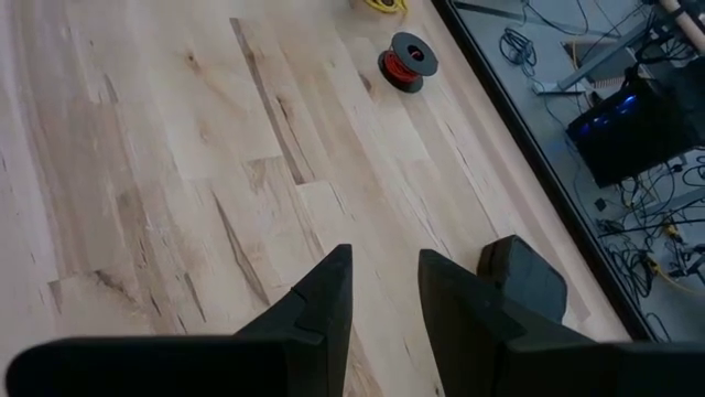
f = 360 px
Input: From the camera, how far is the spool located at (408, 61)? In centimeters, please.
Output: 42.0 centimeters.
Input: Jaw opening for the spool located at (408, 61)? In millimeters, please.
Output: 69 millimeters.
